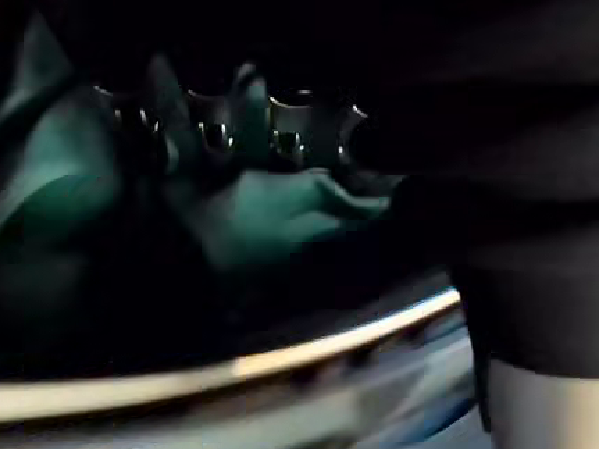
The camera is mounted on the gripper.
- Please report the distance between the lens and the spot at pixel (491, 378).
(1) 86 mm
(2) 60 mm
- 1
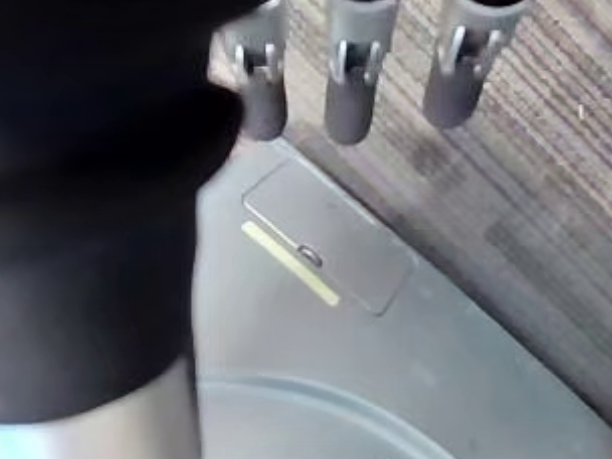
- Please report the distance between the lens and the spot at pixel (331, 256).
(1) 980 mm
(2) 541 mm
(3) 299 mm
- 2
